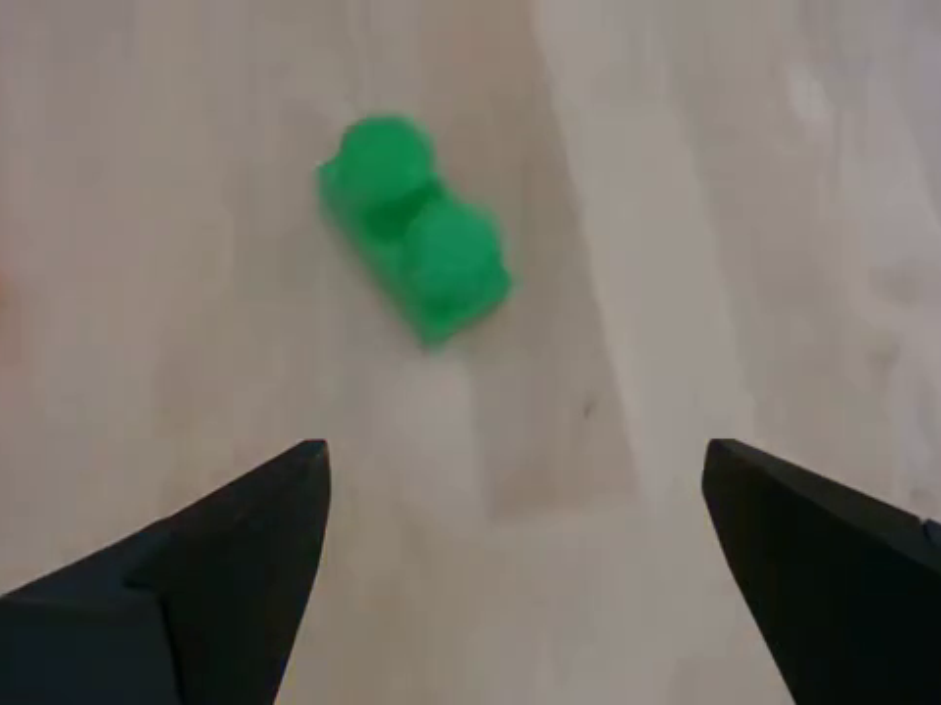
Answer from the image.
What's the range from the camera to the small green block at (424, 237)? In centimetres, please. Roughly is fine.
17 cm or so.
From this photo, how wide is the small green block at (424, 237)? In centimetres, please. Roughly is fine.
Approximately 3 cm.
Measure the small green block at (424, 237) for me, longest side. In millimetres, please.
It comes to about 65 mm.
